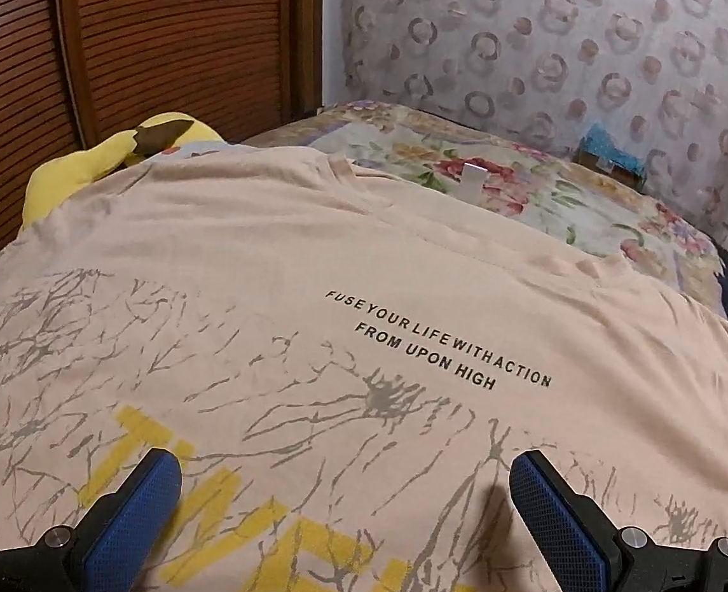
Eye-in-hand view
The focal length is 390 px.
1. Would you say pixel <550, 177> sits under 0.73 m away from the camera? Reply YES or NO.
NO
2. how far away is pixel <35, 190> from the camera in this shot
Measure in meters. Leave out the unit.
0.413
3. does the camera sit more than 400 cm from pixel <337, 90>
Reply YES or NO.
NO
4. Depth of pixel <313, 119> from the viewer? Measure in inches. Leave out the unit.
44.3
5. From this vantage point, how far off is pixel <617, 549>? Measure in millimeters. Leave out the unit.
57
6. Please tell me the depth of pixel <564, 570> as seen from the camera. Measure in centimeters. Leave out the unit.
6.9
